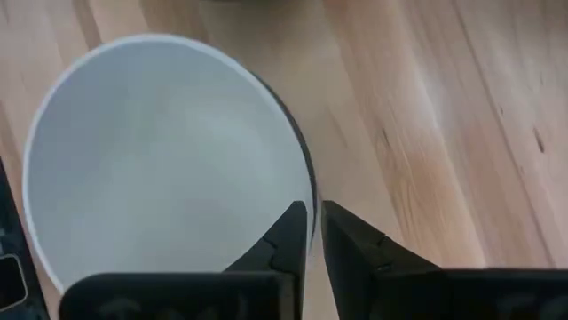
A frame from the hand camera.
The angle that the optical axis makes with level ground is 77°.
